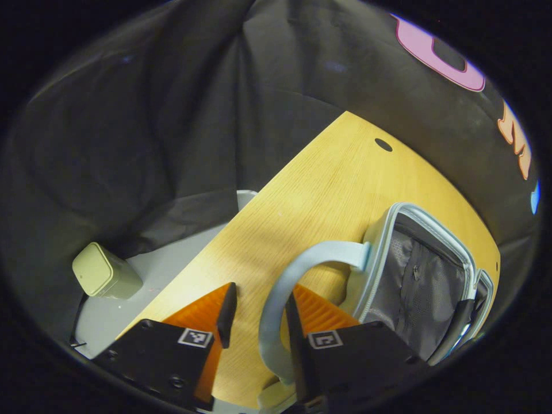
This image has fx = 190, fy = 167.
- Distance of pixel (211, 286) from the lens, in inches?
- That's 5.5 in.
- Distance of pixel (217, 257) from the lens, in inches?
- That's 6.2 in.
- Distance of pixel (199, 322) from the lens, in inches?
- That's 3.0 in.
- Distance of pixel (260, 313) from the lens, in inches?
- That's 5.3 in.
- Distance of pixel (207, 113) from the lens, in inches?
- That's 18.0 in.
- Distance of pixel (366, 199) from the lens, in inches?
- That's 9.9 in.
